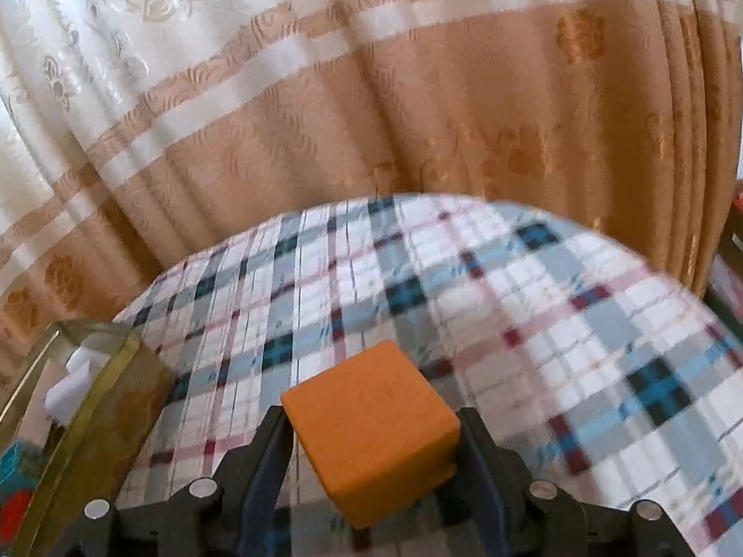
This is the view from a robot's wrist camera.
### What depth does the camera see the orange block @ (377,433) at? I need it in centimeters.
about 9.5 centimeters

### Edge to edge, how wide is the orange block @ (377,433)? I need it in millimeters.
about 39 millimeters

